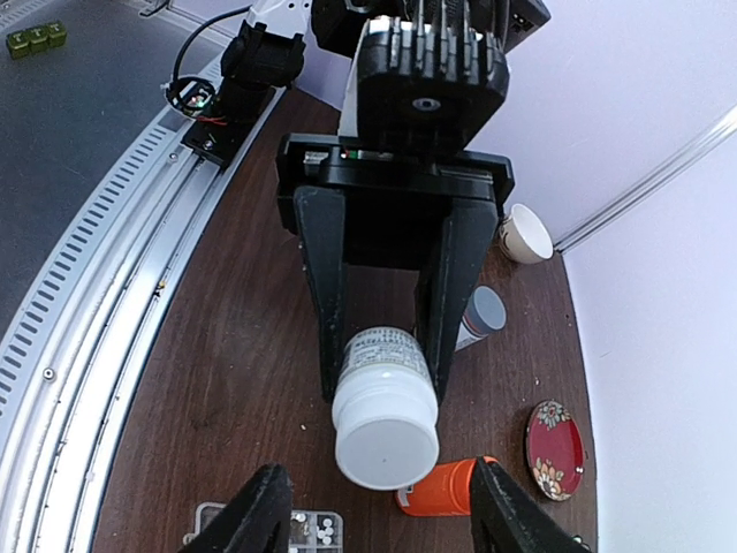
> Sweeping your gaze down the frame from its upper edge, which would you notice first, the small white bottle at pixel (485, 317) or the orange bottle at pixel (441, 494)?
The small white bottle
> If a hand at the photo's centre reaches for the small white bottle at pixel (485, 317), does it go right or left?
Right
